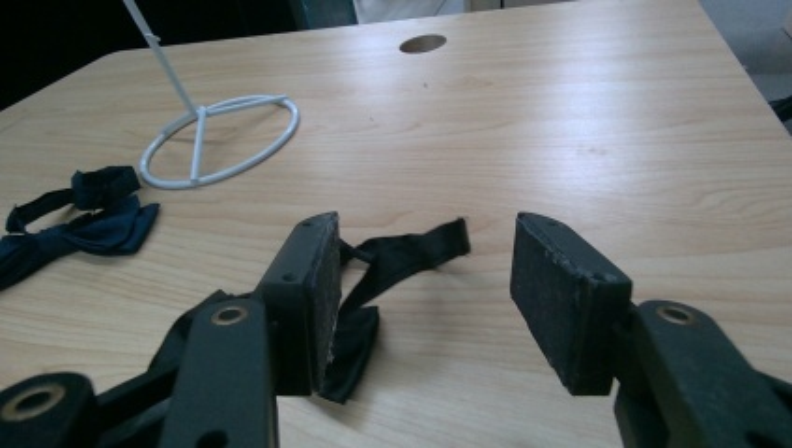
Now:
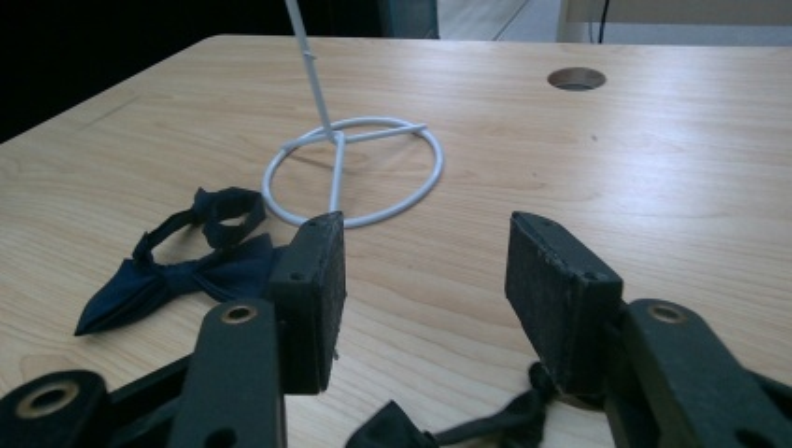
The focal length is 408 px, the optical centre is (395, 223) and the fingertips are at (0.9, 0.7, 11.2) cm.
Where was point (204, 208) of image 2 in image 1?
[79, 184]
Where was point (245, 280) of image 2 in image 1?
[112, 233]
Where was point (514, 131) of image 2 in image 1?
[362, 90]
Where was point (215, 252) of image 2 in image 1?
[84, 214]
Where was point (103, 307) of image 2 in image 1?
out of view
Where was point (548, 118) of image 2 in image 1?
[392, 76]
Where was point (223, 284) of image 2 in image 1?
[93, 240]
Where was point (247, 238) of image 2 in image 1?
[117, 201]
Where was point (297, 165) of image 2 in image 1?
[175, 144]
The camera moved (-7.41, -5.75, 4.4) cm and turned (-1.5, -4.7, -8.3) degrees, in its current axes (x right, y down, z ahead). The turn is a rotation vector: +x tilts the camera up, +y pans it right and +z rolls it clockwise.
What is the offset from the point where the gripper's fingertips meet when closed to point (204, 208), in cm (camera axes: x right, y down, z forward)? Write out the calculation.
In image 1: (79, 184)
Lens distortion: small
Without the rotation = (79, 184) rotated by (1.5, 4.7, 8.3) degrees = (137, 135)
Parallax in y = 135 - 208 = -73 px
Pixels from centre = 135 - 223 = -88 px
Depth = (focal length * move down - pixels from centre * move ahead) / parallax = (408 * (-5.75) - (-88) * 4.4) / (-73) = (-2346 - (-387.2)) / (-73) = -1958.8 / (-73) = 26.8 cm
Right of the camera = (x - centre x) * depth / focal length = (204 - 395) * 26.8 / 408 = -12.5 cm
Down from the camera = (y - centre y) * depth / focal length = (208 - 223) * 26.8 / 408 = -1.0 cm
Offset = (right, down, depth) - fingertips = (-12.5, -1.0, 26.8) - (0.9, 0.7, 11.2) = (-13.4, -1.7, 15.6) cm
Would closing now pinch that exact spot? no
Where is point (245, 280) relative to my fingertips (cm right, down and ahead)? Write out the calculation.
In image 1: (112, 233)
Lens distortion: small
Without the rotation = (112, 233) rotated by (1.5, 4.7, 8.3) degrees = (161, 186)
Parallax in y = 186 - 280 = -94 px
Pixels from centre = 186 - 223 = -37 px
Depth = (focal length * move down - pixels from centre * move ahead) / parallax = (408 * (-5.75) - (-37) * 4.4) / (-94) = (-2346 - (-162.8)) / (-94) = -2183.2 / (-94) = 23.2 cm
Right of the camera = (x - centre x) * depth / focal length = (245 - 395) * 23.2 / 408 = -8.5 cm
Down from the camera = (y - centre y) * depth / focal length = (280 - 223) * 23.2 / 408 = 3.2 cm
Offset = (right, down, depth) - fingertips = (-8.5, 3.2, 23.2) - (0.9, 0.7, 11.2) = (-9.4, 2.5, 12.0) cm
Would closing now pinch that exact spot? no
